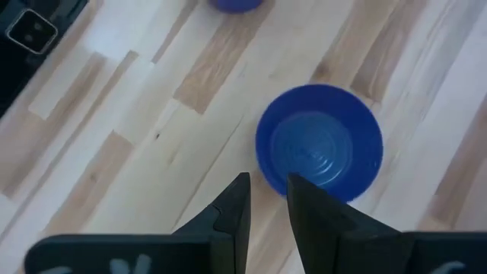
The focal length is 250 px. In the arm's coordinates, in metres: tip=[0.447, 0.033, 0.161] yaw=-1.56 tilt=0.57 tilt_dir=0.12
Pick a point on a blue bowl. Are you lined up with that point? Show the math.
Blue bowl: at (318, 137)
Going straight down, the gripper lands at: (264, 187)
Gap right in the picture ≈ 0.062 m
Gap up in the picture ≈ 0.054 m
Picture right, in the arm's axes = (cos(yaw), sin(yaw)) = (cos(-1.56), sin(-1.56)) = (0.011, -1.000)
Picture up, in the arm's axes = (-sin(yaw), cos(yaw)) = (1.000, 0.011)
Move = gap right × picture right + gap up × picture up = 0.062 × (0.011, -1.000) + 0.054 × (1.000, 0.011) = (0.055, -0.061) m
Goal = tip + move = (0.447, 0.033) + (0.055, -0.061) = (0.502, -0.028) m
Distance to move = √(0.055² + (-0.061)²) = 0.082 m
Lined up (within 0.02 m)? 0.082 ≥ 0.02, so no
